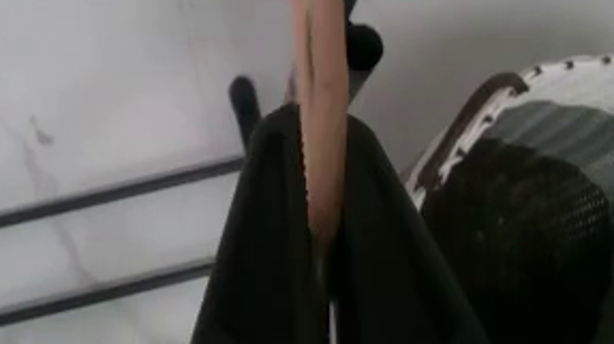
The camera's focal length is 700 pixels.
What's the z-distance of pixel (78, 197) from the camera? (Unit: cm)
Its depth is about 104.2 cm.

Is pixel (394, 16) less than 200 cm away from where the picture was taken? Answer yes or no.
yes

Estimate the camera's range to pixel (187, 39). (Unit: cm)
110.1 cm or so.

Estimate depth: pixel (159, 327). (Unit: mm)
Around 1034 mm.

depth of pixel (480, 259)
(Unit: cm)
107.1 cm, roughly.

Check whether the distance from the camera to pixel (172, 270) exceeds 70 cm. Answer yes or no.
yes

